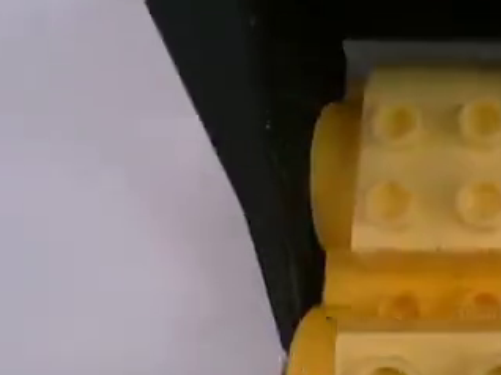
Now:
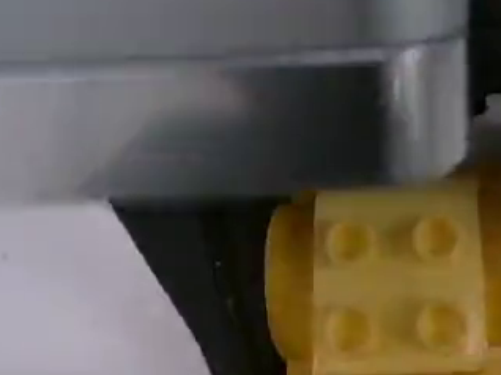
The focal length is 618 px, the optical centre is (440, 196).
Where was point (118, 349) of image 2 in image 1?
[174, 248]
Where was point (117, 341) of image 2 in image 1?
[173, 241]
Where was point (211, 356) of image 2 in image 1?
[262, 232]
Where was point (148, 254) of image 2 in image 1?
[211, 119]
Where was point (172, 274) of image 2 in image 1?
[232, 142]
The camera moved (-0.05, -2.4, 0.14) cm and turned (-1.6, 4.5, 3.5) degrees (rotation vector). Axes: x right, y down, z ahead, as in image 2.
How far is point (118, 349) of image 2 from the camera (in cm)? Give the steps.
In image 1: (174, 248)
Lens distortion: small
Corrected for the turn = (174, 248) rotated by (1.6, -4.5, -3.5) degrees = (118, 251)
Parallax in y = 251 - 349 = -98 px
Pixels from centre = 251 - 196 = 55 px
Depth = (focal length · move down - pixels from centre · move ahead) / parallax = (618 · (-2.4) - 55 · 0.14) / (-98) = (-1483.2 - 7.7) / (-98) = -1490.9 / (-98) = 15.2 cm
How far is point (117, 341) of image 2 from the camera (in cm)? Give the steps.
In image 1: (173, 241)
Lens distortion: small
Corrected for the turn = (173, 241) rotated by (1.6, -4.5, -3.5) degrees = (117, 243)
Parallax in y = 243 - 341 = -98 px
Pixels from centre = 243 - 196 = 47 px
Depth = (focal length · move down - pixels from centre · move ahead) / parallax = (618 · (-2.4) - 47 · 0.14) / (-98) = (-1483.2 - 6.58) / (-98) = -1489.78 / (-98) = 15.2 cm
